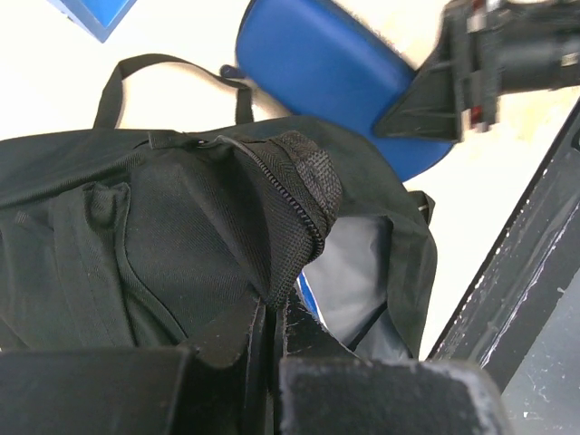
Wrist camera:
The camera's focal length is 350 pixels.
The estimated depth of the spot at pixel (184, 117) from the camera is 36.5 centimetres.
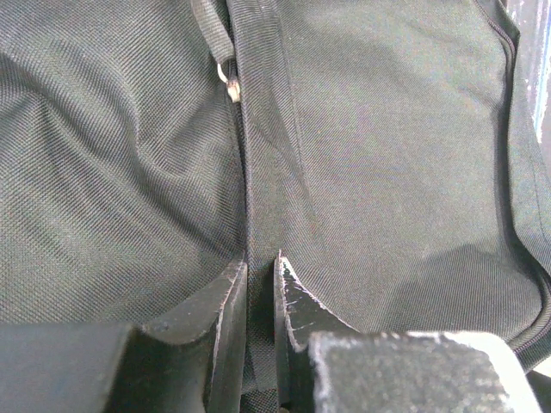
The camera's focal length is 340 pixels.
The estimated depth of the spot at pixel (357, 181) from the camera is 20.1 centimetres.
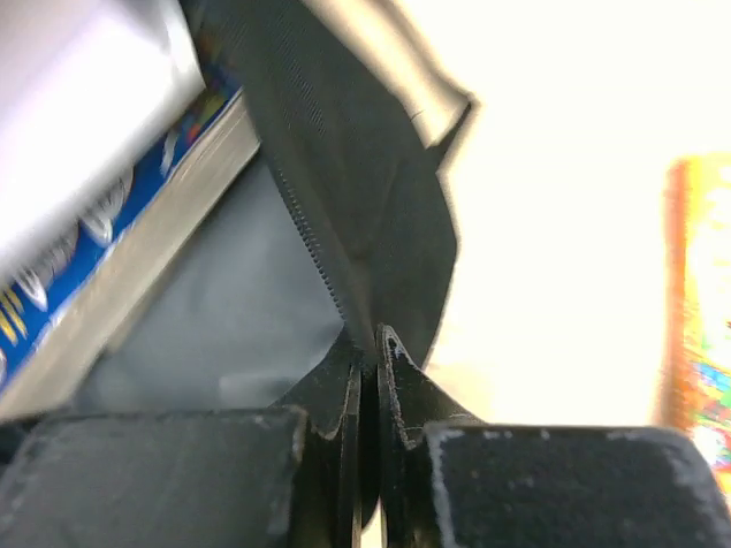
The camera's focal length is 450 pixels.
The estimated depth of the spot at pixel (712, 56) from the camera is 26.2 centimetres.
